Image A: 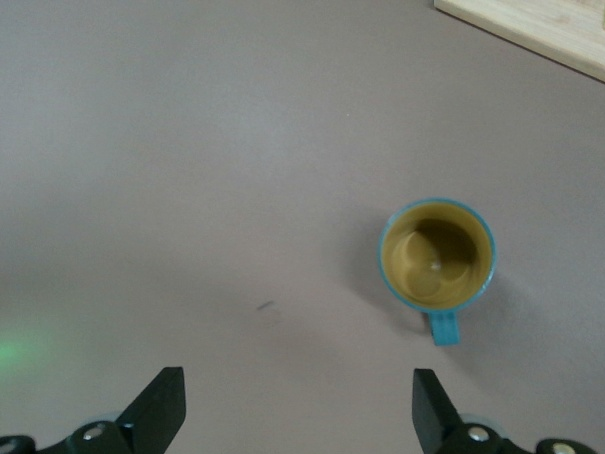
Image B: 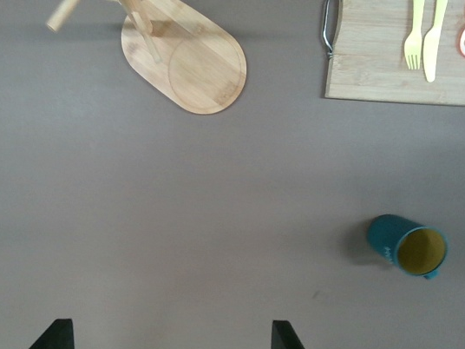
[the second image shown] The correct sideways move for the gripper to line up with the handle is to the left.
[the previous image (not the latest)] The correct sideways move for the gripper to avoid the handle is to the left.
